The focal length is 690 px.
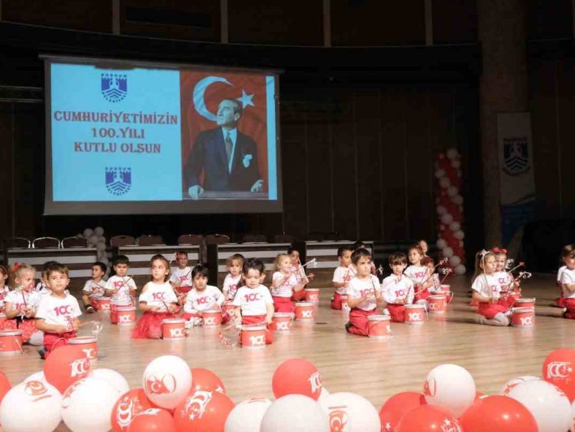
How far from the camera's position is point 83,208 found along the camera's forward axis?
1218 centimetres

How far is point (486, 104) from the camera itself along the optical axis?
46.7ft

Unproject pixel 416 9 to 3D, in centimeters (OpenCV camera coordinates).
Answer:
(287, -457, 1533)

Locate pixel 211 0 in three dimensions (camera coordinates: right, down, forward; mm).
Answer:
(-1565, -4431, 14317)

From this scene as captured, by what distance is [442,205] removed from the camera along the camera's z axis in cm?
1491

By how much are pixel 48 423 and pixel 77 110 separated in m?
9.72

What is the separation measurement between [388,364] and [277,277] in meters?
3.56

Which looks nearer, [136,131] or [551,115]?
[136,131]

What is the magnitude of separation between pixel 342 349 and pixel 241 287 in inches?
54.6

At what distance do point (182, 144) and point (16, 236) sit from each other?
367 centimetres

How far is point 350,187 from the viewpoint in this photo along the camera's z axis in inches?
616

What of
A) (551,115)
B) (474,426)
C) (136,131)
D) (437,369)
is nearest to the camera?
(474,426)

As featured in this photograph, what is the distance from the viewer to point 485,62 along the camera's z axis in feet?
47.0

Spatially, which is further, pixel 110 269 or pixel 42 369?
pixel 110 269

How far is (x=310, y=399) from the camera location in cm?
242

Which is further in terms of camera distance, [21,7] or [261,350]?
[21,7]

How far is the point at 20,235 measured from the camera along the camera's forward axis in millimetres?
13373

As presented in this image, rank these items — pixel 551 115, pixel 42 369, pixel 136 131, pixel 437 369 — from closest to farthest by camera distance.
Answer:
pixel 437 369, pixel 42 369, pixel 136 131, pixel 551 115

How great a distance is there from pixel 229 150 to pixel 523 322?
25.1ft

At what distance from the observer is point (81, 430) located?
10.4 ft

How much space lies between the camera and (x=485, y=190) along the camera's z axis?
14425 millimetres

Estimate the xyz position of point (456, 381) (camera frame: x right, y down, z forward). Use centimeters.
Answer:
(75, 73, 307)

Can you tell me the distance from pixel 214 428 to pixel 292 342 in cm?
347
